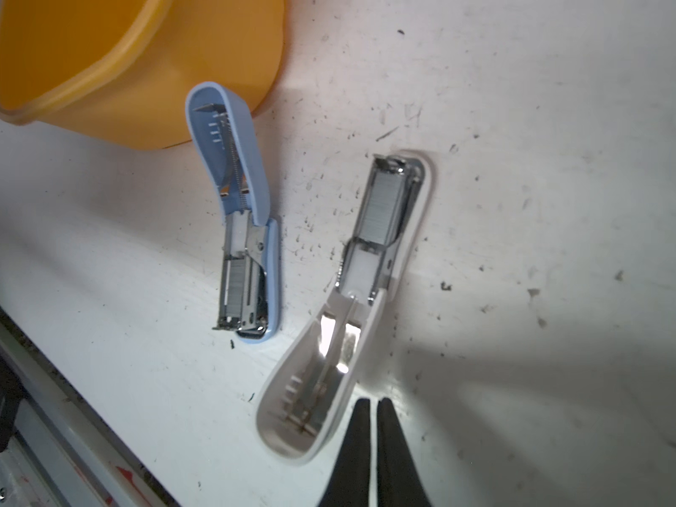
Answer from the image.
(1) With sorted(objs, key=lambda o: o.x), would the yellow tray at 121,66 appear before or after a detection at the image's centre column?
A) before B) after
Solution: A)
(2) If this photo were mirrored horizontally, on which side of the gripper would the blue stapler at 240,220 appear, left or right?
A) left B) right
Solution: B)
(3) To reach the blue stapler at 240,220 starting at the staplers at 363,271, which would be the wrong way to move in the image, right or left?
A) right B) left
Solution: A)
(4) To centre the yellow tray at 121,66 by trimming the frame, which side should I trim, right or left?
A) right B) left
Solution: A)
